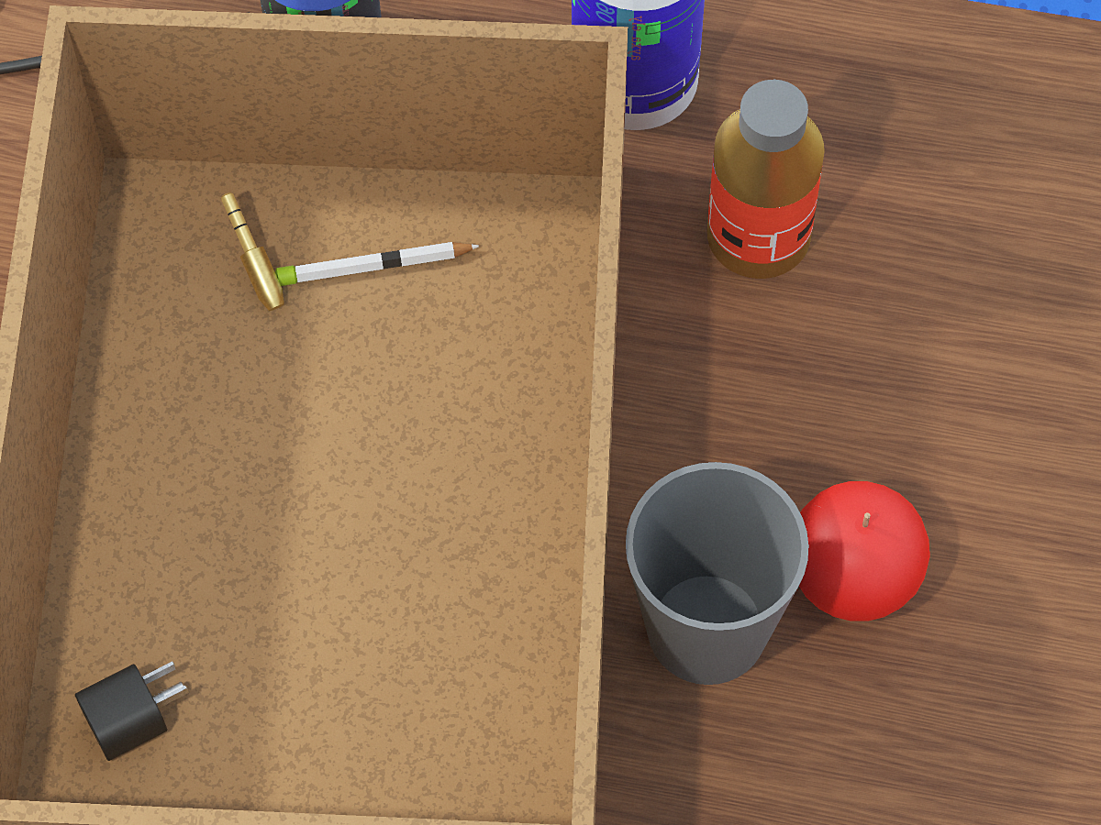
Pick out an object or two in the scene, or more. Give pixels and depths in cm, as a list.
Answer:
- pencil [371,262]: 132.2 cm
- charger [127,709]: 120.5 cm

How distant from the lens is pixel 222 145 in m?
1.34

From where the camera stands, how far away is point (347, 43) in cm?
125.8

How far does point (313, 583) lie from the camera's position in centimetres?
125.9

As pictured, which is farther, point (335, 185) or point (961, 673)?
point (335, 185)

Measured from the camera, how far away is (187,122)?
1.32 metres

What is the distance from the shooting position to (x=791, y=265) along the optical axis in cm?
132.7

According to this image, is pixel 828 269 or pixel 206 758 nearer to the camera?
pixel 206 758

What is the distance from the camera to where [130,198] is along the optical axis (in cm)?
134.8

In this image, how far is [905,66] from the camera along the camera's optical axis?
1.38 metres

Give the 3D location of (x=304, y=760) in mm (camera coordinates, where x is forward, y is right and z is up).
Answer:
(1222, -108, -152)

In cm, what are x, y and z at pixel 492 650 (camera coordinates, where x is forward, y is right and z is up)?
(124.4, -2.6, -10.6)

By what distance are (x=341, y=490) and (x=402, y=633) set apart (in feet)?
0.25

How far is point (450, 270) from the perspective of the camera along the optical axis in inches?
52.32

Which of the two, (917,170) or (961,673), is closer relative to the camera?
(961,673)

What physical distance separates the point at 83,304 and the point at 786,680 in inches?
14.77

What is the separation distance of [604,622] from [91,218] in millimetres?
316

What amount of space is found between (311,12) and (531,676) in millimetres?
327
